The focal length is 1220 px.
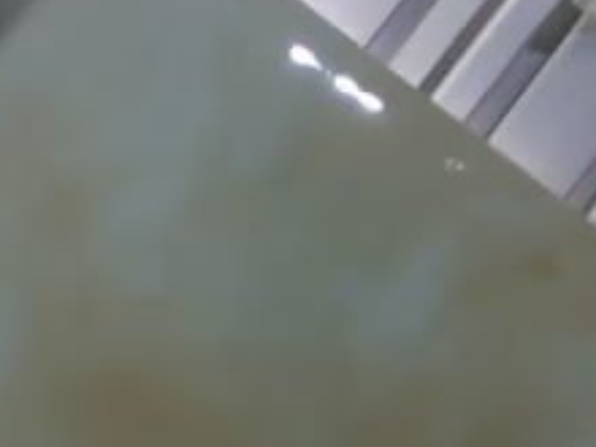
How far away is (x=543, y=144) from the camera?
1.315ft

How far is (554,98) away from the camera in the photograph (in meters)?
0.404

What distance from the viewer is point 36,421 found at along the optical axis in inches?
14.28

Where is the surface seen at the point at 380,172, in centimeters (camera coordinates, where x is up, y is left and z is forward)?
(1.6, -2.5, 38.9)

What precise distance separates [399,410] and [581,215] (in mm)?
84

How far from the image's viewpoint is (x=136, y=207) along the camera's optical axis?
0.376 metres

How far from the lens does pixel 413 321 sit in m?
0.384

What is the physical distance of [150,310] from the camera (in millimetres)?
372

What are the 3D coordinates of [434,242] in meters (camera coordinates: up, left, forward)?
(-0.006, -0.042, 0.389)

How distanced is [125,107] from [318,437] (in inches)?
4.66

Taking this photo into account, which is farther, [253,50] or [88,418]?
[253,50]

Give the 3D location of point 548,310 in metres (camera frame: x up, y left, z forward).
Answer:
(-0.027, -0.077, 0.391)

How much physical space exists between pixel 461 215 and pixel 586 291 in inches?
1.77

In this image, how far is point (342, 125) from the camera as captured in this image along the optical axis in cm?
39.0

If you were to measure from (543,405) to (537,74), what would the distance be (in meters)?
0.104

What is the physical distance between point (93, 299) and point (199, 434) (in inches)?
2.07

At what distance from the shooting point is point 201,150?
0.382m

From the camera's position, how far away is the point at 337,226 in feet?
1.263

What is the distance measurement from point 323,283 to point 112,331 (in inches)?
2.65
